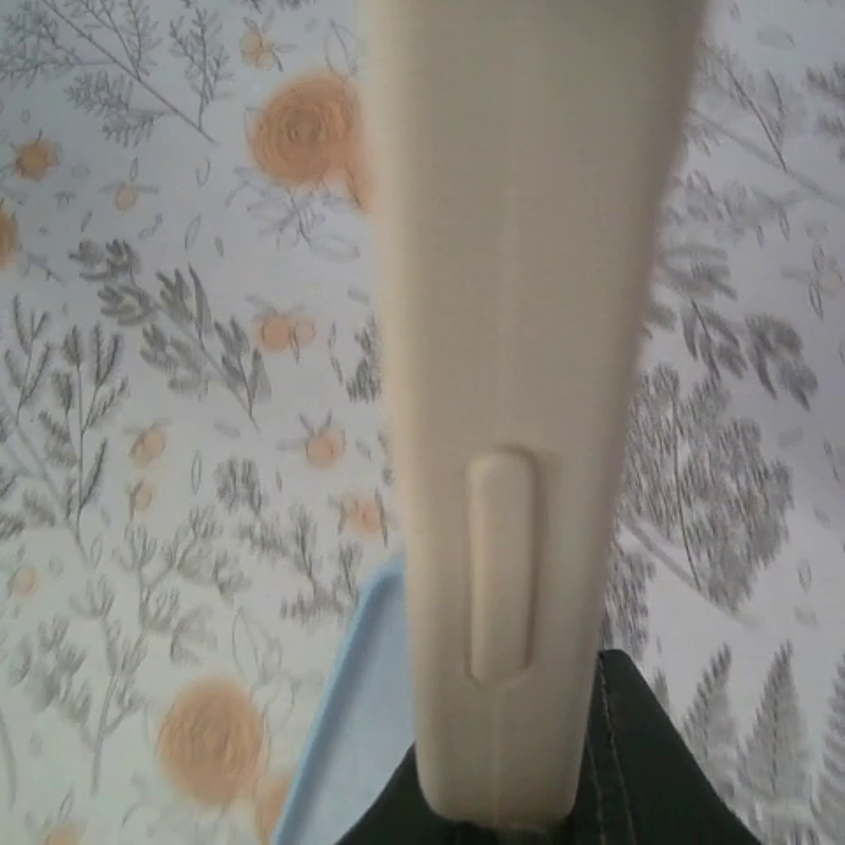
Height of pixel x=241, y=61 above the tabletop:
0.0 inches
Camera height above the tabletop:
9.5 inches
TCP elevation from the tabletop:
5.6 inches
